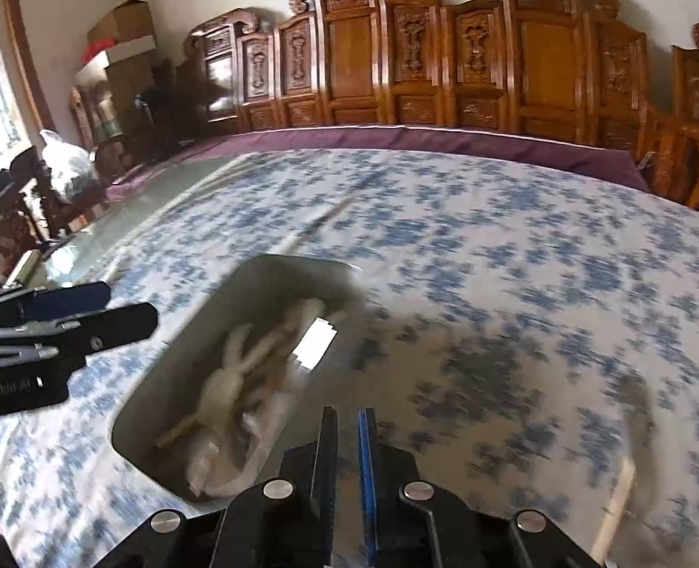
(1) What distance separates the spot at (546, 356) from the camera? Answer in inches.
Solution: 9.7 inches
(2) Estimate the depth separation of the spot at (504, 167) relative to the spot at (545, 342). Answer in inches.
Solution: 10.8 inches
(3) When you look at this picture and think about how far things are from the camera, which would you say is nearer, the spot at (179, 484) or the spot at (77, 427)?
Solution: The spot at (179, 484)
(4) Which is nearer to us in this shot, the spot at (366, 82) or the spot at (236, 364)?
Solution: The spot at (236, 364)
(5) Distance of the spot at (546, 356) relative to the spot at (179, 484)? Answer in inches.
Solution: 11.4 inches
